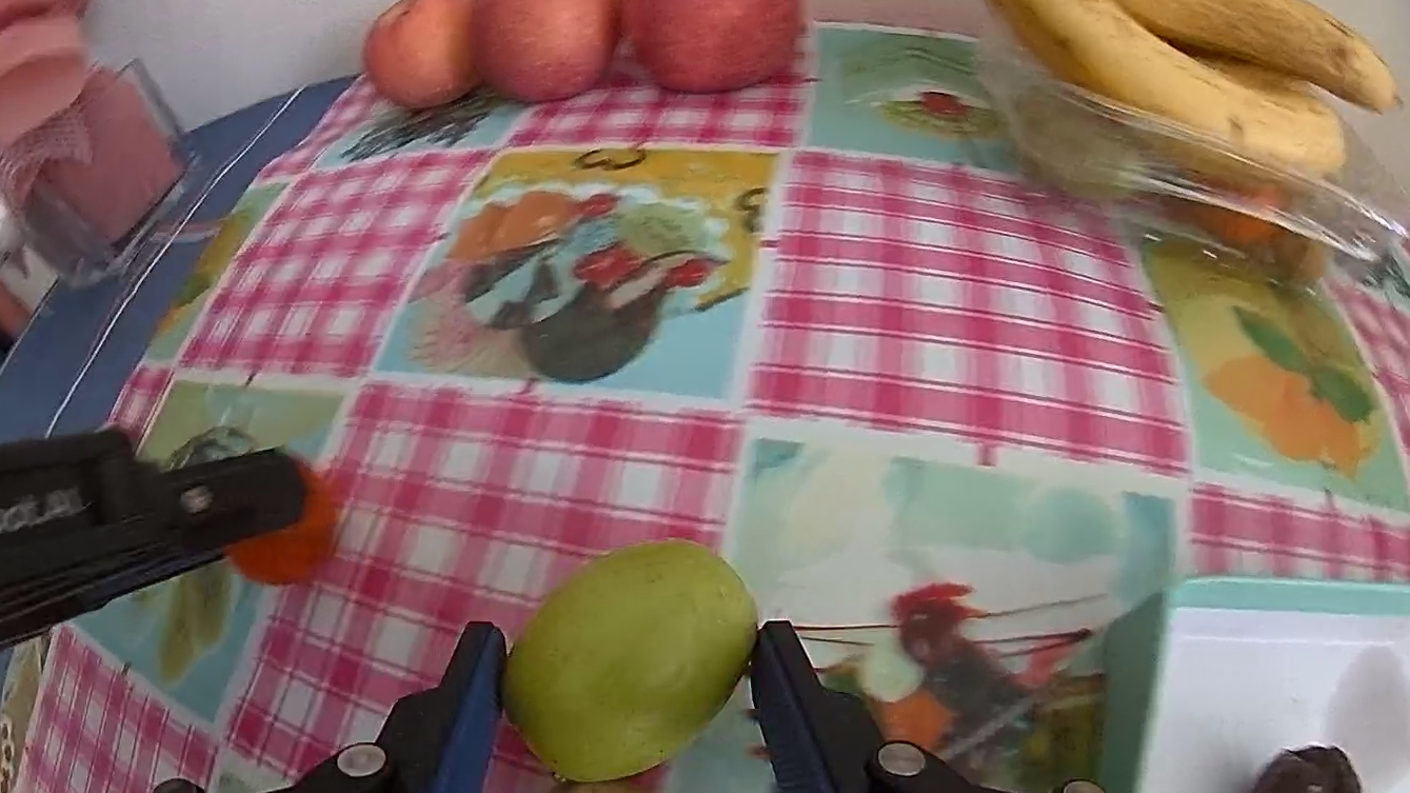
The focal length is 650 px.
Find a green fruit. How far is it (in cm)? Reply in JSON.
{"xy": [634, 653], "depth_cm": 10.4}
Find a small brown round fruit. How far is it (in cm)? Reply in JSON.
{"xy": [417, 55], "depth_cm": 25.9}
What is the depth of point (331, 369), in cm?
20.6
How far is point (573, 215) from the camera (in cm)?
21.1
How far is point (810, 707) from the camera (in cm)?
8.7
